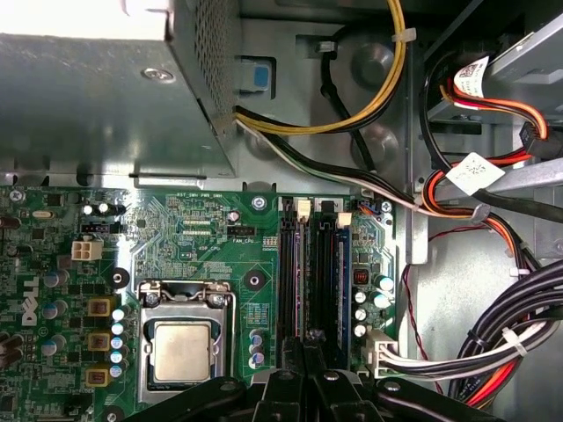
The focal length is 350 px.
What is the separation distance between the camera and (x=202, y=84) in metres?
0.086

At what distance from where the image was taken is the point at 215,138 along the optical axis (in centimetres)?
11.7

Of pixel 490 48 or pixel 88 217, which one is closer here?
pixel 490 48

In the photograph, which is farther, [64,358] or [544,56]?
[64,358]

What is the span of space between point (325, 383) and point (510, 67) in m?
0.141

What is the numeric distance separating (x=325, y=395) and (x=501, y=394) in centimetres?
19.0

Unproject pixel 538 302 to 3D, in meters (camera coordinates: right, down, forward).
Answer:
(0.107, 0.036, 0.143)

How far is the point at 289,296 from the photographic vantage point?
0.188 metres

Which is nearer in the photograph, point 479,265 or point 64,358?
point 64,358

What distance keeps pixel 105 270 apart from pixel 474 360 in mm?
188

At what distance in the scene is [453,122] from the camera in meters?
0.209

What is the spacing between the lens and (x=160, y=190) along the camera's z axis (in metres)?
0.195

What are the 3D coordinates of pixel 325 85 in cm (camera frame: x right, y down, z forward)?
(2.8, -7.9, 21.2)

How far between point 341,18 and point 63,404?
0.892 ft

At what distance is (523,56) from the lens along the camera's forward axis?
0.432 ft

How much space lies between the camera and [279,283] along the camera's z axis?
0.190 metres

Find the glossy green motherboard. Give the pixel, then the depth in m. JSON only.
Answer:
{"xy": [203, 238], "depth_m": 0.195}

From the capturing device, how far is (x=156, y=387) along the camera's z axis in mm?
186
